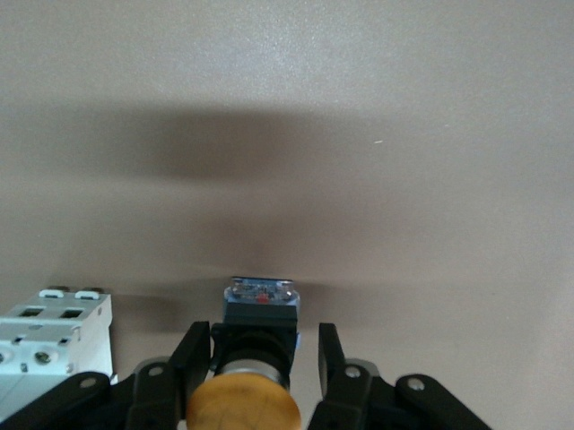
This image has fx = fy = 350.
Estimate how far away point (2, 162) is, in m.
0.157
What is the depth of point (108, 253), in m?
0.173
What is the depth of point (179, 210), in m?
0.169
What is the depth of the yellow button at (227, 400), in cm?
11.2
